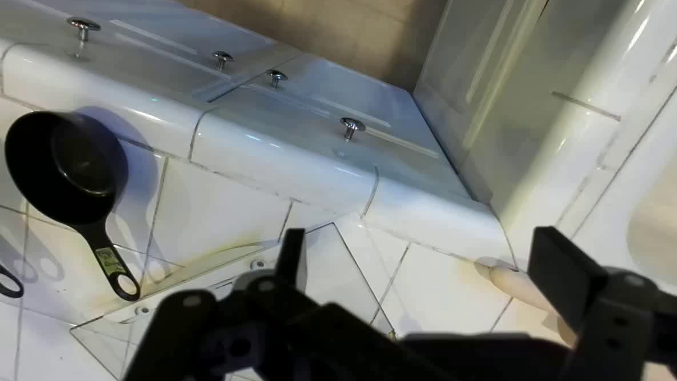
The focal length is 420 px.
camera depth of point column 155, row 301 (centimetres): 36.6
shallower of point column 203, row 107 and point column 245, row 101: point column 203, row 107
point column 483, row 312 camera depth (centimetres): 40.3
